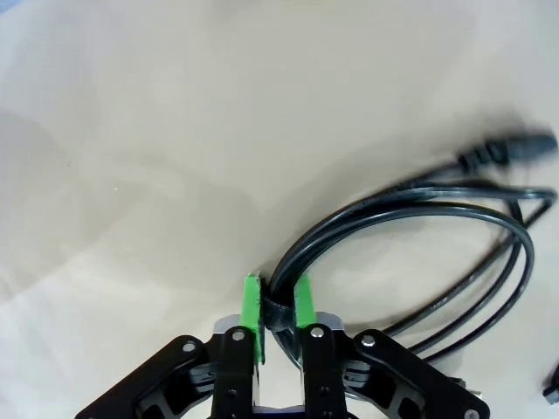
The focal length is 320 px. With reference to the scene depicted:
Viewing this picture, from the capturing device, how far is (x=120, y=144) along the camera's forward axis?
131 mm

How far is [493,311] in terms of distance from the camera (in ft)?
0.564

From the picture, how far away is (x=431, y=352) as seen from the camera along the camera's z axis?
179 millimetres

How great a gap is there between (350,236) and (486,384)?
0.660ft

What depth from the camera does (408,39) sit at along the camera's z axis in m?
0.121

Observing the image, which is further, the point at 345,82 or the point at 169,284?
the point at 169,284

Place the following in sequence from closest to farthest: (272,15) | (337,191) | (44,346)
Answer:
(272,15), (337,191), (44,346)

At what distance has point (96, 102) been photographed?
0.408ft

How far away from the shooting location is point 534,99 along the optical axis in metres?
0.130

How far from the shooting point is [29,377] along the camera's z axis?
0.596 ft

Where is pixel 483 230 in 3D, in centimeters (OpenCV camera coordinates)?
(11.5, 0.9, 15.3)

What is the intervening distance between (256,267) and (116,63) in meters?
0.119

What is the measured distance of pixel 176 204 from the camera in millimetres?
142

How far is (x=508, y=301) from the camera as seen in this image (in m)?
0.166

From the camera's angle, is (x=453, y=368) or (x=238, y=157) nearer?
(x=238, y=157)

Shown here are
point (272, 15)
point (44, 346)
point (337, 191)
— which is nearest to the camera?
point (272, 15)

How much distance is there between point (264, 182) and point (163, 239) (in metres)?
0.056

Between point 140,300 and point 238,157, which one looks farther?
point 140,300

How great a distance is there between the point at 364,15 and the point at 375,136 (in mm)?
57

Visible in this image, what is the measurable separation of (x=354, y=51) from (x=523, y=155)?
11.2 centimetres

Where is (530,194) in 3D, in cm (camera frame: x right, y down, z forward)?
(14.7, -1.2, 14.3)

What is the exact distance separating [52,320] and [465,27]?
0.964 feet

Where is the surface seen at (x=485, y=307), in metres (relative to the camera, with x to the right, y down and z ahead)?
(0.135, 0.061, 0.170)
